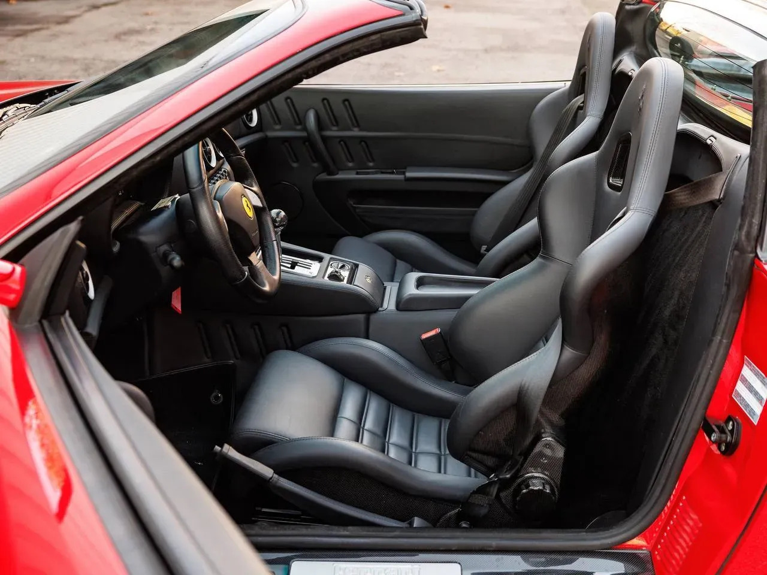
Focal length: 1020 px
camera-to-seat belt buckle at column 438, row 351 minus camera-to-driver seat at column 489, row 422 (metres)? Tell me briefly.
I'd say 0.42 meters.
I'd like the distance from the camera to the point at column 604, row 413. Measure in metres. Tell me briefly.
Depth: 1.77 meters.
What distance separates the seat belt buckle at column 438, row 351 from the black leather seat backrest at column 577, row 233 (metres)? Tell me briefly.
roughly 0.48 meters
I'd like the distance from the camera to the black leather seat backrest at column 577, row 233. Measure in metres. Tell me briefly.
About 1.87 meters.
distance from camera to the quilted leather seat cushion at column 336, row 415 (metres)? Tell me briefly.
Depth: 2.03 meters.
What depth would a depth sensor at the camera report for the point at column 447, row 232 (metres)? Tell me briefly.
Close to 2.98 meters.
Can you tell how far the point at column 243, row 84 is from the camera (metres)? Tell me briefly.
The depth is 1.57 meters.
